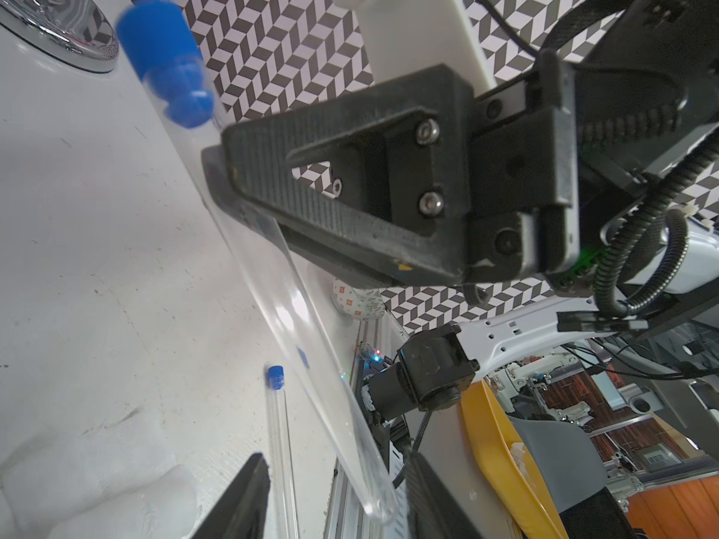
Q1. How far ahead of the fingertips is the wipe seen at <100, 481>, measured along the gripper's pointing direction?
[A] 9 centimeters [B] 19 centimeters [C] 4 centimeters [D] 2 centimeters
A1. C

Q2. Checking alignment with the wipe seen at <100, 481>: does the arm go left or right?
[A] right [B] left
A2. B

Q3. Along the tool's up/down axis, how far is the wipe seen at <100, 481> from the gripper's pointing line?
[A] down 8 centimeters [B] up 8 centimeters
A3. A

